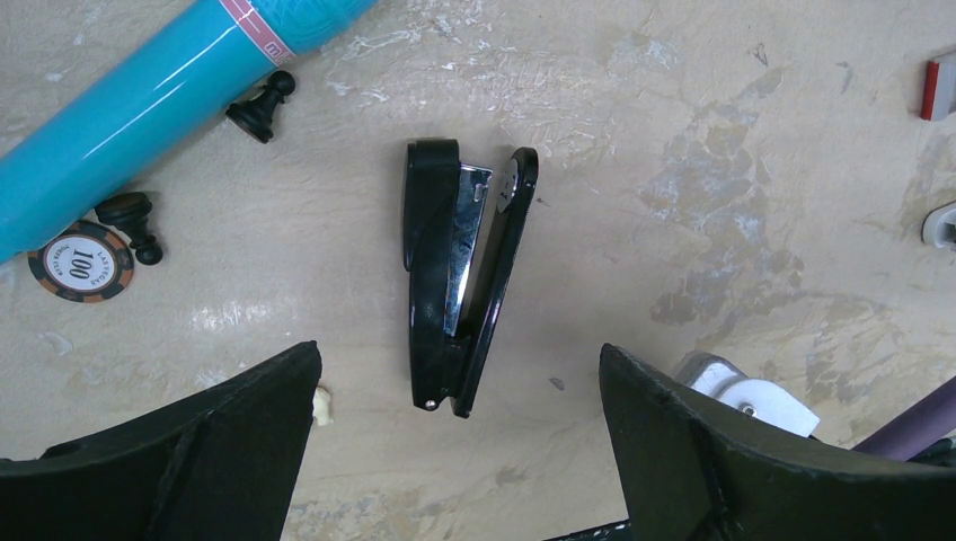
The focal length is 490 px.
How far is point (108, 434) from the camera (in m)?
0.08
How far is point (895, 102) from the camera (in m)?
0.33
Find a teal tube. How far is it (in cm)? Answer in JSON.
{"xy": [204, 61], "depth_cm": 18.4}
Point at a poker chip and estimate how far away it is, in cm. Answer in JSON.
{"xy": [81, 265], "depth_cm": 22.3}
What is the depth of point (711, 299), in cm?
33.8
